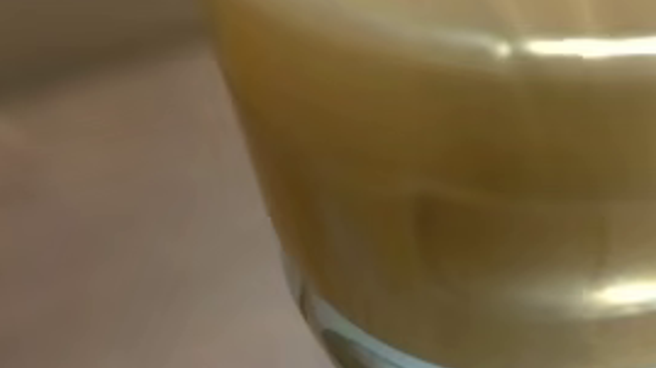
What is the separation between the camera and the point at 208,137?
60.5cm

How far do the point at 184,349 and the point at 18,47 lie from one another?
0.832 ft

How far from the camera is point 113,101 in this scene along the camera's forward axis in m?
0.620

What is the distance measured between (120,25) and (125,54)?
2.2 centimetres

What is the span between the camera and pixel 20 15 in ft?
1.963

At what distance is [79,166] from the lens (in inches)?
23.69

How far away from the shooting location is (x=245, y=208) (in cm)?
58.2

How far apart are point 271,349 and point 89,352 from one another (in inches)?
4.48

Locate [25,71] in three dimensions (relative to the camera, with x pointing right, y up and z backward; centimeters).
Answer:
(-21.2, 8.1, -63.4)

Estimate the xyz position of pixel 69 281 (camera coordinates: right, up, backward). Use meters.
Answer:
(-0.164, -0.064, -0.569)

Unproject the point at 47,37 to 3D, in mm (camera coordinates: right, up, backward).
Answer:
(-194, 105, -625)

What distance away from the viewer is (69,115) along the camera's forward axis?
2.026 ft

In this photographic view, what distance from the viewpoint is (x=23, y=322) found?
56.0 centimetres

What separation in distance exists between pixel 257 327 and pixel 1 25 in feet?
0.896

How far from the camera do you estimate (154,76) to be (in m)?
0.627

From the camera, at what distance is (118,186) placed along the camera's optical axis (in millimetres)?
594
